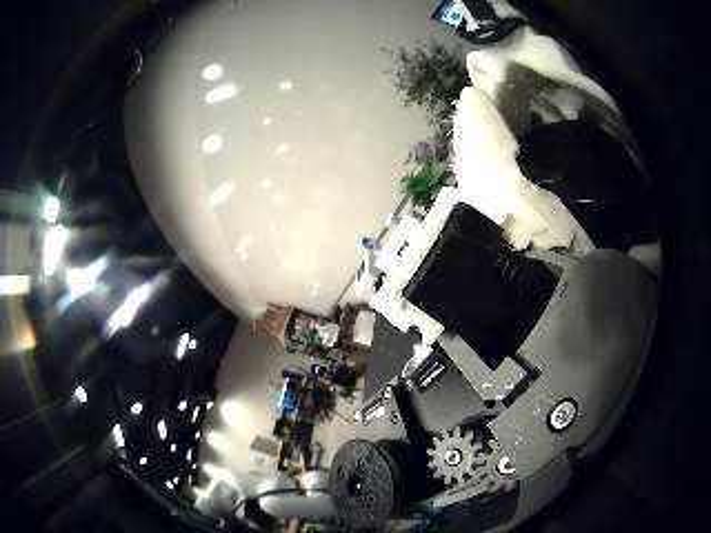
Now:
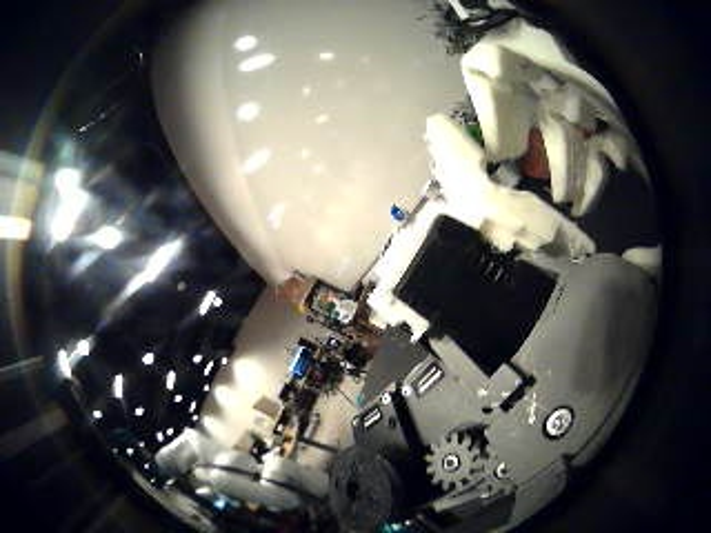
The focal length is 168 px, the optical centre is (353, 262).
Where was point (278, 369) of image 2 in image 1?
[265, 408]
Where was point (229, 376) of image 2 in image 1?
[218, 420]
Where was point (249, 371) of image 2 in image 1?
[237, 413]
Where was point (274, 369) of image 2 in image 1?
[261, 408]
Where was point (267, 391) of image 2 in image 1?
[260, 430]
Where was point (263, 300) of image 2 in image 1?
[238, 338]
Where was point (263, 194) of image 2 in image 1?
[233, 231]
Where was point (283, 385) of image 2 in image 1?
[275, 421]
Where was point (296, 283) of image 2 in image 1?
[272, 315]
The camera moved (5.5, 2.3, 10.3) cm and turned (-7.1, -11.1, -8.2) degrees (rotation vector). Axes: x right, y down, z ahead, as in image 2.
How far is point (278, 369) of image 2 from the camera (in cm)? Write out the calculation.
In image 1: (265, 408)
Lens distortion: too large to triangulate
Depth ≈ 509.4 cm
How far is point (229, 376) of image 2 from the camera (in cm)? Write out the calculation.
In image 1: (218, 420)
Lens distortion: too large to triangulate
Depth ≈ 459.4 cm
